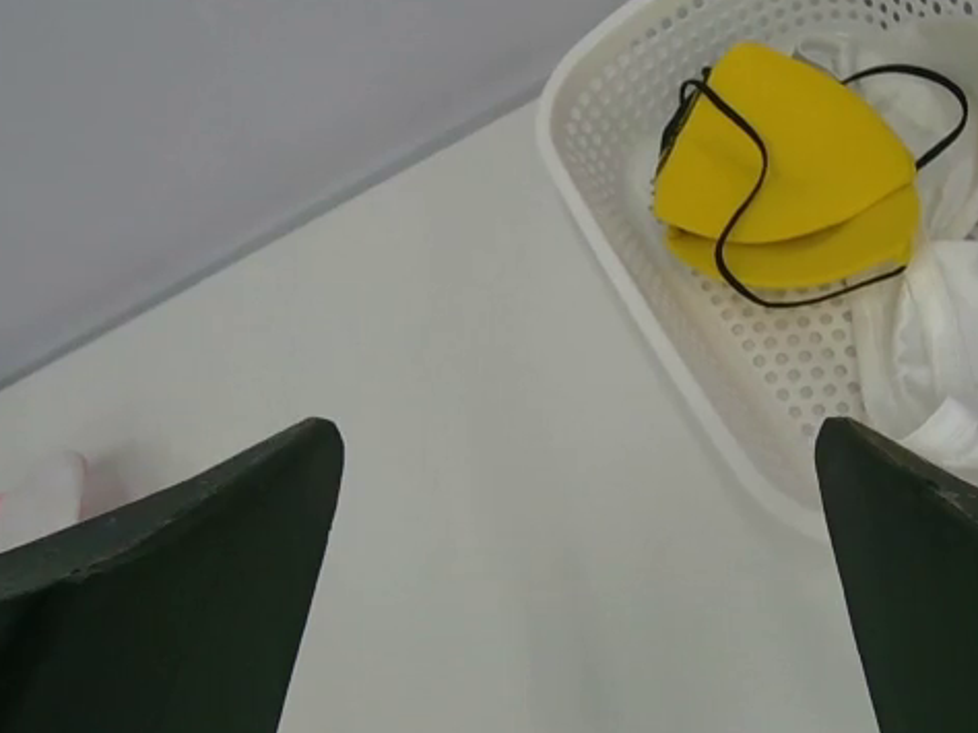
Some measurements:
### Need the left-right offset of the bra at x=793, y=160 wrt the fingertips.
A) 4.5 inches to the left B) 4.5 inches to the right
B

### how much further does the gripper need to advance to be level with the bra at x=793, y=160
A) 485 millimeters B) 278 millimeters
B

